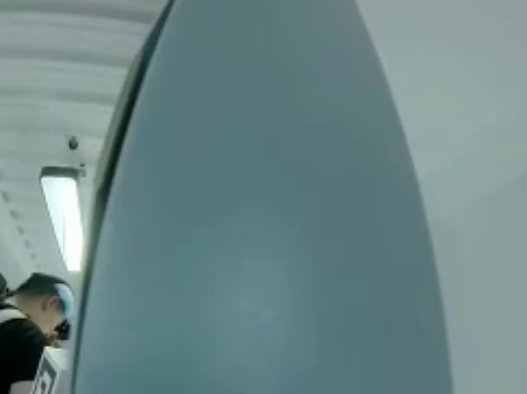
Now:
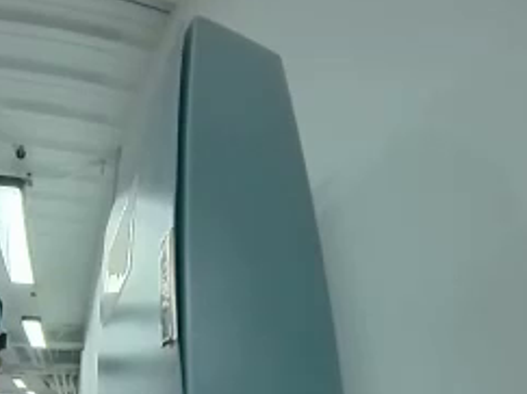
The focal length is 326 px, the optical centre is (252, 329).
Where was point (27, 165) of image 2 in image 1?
[80, 156]
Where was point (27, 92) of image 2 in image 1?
[77, 82]
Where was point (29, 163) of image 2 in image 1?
[82, 153]
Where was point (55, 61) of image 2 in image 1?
[104, 50]
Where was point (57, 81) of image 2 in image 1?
[107, 70]
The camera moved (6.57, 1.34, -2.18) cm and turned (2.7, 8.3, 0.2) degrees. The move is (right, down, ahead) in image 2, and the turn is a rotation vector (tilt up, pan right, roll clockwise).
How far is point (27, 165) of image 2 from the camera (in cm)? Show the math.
Same point in image 1: (80, 156)
Lens distortion: too large to triangulate
Depth by eye ≈ 162.0 cm
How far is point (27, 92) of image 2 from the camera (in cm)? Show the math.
Same point in image 1: (77, 82)
Lens distortion: too large to triangulate
Depth by eye ≈ 120.7 cm
